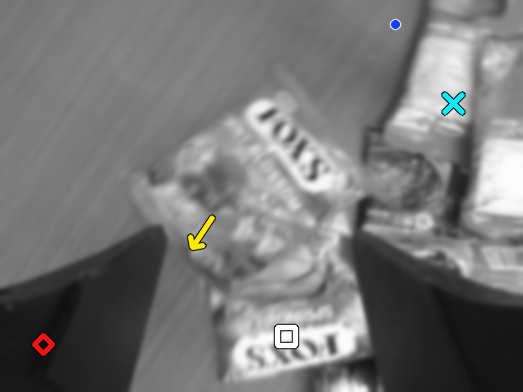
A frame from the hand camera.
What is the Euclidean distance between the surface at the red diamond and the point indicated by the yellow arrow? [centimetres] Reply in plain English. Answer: Best guess: 17.9 centimeters.
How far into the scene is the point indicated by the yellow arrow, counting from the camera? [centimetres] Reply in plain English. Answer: Its depth is about 24.5 centimeters.
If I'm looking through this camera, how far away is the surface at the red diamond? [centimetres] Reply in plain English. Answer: Estimated at 6.6 centimeters.
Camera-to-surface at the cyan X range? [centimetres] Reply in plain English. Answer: Around 25.8 centimeters.
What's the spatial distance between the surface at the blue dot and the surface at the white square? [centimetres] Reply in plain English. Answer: 28.8 centimeters or so.
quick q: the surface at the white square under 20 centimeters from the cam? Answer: No
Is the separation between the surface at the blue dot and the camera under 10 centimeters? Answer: No
